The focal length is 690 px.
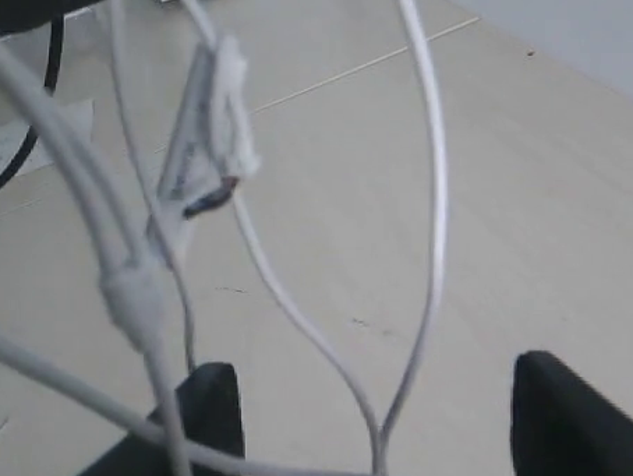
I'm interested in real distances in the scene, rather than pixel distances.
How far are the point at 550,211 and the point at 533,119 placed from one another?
14.0 centimetres

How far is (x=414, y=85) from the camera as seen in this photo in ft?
2.53

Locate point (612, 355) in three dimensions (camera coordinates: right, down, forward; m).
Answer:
(0.203, 0.081, 0.464)

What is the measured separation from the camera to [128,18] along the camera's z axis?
109.6 cm

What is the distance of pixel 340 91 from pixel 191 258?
284mm

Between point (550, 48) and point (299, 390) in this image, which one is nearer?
point (299, 390)

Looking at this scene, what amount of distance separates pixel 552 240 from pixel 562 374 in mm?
474

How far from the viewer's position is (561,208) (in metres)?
0.58

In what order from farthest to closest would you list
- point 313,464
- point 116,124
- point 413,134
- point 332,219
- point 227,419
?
point 116,124 → point 413,134 → point 332,219 → point 313,464 → point 227,419

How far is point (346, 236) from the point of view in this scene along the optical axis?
2.011ft

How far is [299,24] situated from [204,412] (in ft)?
2.97

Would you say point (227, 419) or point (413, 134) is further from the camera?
point (413, 134)

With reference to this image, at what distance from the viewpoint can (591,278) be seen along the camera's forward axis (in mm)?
515

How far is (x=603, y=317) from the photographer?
0.49m

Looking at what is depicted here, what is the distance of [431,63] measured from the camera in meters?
0.79

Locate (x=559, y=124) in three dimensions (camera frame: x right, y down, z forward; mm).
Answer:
(239, -111, 659)

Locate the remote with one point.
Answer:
(207,138)

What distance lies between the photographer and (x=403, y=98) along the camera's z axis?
29.77 inches
